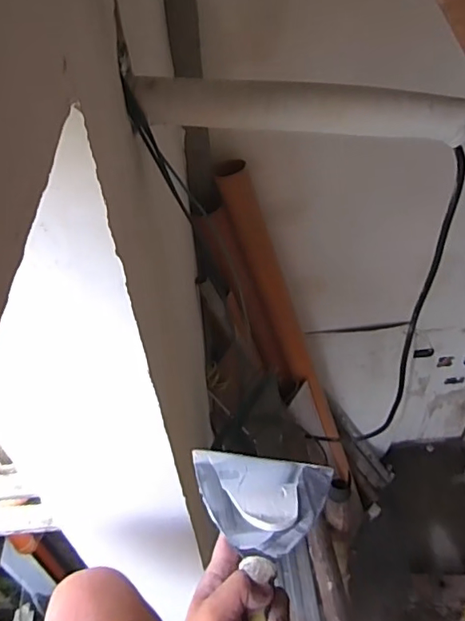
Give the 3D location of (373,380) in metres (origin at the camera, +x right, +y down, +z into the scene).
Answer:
(0.602, 0.290, 2.278)

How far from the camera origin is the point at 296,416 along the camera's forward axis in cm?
202.5

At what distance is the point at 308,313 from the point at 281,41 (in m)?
1.006

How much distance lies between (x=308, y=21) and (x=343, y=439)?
1.990 metres

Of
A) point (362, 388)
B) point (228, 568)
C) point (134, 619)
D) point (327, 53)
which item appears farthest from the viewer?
point (362, 388)

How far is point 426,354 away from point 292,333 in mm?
859

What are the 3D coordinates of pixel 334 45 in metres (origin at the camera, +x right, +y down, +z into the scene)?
(0.248, -0.641, 1.176)

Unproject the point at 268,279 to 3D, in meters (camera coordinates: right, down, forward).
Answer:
(0.123, -0.111, 1.746)

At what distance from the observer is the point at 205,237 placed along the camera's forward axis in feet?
5.271

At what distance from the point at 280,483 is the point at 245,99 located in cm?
39.2

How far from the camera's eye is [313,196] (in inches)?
62.30

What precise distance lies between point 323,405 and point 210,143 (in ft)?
3.995

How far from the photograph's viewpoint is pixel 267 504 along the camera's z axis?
0.534 m

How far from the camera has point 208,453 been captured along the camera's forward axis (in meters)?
0.555

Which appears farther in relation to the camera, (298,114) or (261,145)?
(261,145)

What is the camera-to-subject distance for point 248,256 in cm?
167.9

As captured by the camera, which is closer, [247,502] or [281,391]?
[247,502]

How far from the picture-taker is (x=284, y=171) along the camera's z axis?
154.1cm

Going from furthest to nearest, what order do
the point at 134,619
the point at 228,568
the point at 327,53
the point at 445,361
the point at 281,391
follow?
1. the point at 445,361
2. the point at 281,391
3. the point at 327,53
4. the point at 134,619
5. the point at 228,568

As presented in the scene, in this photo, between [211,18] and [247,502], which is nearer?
[247,502]

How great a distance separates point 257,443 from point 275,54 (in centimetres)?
97.3

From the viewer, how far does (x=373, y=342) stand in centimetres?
213.7

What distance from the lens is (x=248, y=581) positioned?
1.533ft
